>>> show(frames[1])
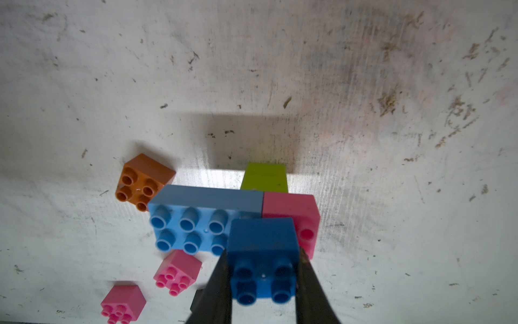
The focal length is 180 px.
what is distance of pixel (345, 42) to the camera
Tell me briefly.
The depth is 12.0 centimeters.

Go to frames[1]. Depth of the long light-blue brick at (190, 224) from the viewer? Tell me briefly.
10.3 centimeters.

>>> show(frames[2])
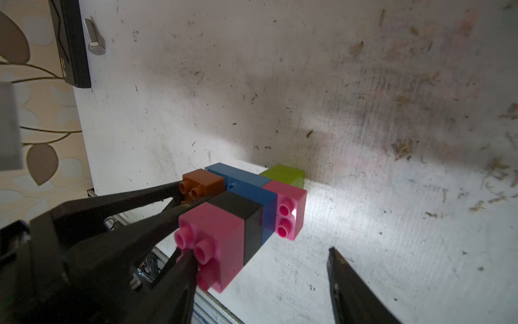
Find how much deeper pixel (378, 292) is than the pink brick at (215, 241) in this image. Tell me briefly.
It's 7.3 centimeters farther away.

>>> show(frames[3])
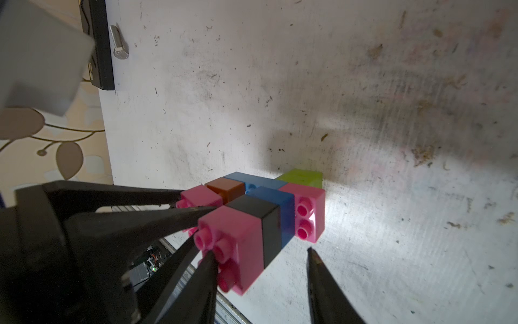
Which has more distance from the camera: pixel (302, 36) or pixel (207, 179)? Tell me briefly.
Pixel (207, 179) lies farther out.

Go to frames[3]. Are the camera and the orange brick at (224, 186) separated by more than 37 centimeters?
Nope.

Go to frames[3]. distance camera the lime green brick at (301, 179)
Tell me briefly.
That's 17.0 centimeters.

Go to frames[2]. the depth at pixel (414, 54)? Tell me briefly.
I'd say 12.1 centimeters.

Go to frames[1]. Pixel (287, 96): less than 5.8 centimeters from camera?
Nope.

